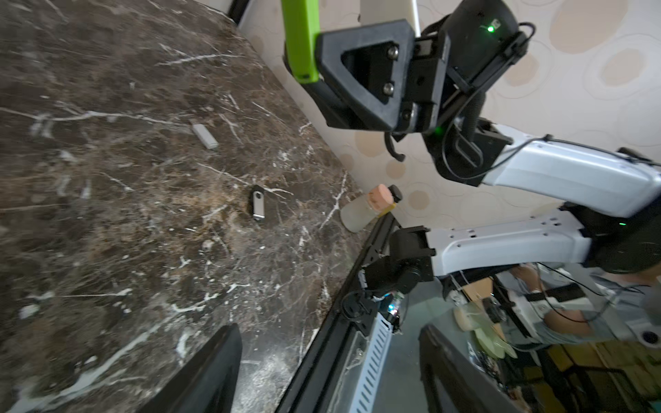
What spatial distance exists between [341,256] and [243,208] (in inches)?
8.36

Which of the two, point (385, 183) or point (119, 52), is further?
point (385, 183)

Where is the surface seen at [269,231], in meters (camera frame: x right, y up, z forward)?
(-0.095, -0.038, 0.377)

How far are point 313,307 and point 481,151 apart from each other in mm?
303

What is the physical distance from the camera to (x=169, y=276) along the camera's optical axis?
0.254 metres

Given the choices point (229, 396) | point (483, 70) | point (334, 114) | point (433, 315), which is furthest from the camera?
point (433, 315)

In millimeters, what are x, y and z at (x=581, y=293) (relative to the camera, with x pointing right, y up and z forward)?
(605, -194, 547)

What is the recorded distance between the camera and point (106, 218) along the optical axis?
0.791 feet

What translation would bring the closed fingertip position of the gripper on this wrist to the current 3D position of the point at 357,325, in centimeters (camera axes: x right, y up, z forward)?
(5.0, -13.7, 29.3)

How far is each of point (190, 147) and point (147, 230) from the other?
5.70 inches

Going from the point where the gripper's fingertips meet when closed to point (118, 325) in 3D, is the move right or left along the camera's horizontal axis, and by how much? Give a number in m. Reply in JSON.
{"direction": "left", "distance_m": 0.189}

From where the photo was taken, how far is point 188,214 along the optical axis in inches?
11.83

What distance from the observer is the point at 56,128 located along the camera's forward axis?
0.251m

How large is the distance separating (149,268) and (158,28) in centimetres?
45.1

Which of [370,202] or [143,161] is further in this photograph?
[370,202]

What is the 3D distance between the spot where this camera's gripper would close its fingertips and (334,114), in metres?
0.145

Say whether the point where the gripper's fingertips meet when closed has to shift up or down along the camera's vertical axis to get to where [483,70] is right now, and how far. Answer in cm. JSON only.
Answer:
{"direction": "up", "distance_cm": 16.7}

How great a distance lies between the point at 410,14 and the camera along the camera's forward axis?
0.175 m

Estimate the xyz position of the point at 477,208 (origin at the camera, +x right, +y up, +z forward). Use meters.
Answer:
(0.410, -0.006, 0.633)

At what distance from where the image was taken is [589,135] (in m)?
0.491

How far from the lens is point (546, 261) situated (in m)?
0.351

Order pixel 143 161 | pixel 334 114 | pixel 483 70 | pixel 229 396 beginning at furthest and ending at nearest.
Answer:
pixel 143 161 > pixel 483 70 > pixel 334 114 > pixel 229 396

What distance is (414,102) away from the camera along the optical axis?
17.0 centimetres

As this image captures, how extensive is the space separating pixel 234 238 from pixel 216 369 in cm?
27.1

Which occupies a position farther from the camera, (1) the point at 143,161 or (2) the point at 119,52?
(2) the point at 119,52

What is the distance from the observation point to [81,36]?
325 millimetres

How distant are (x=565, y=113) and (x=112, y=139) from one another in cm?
81.2
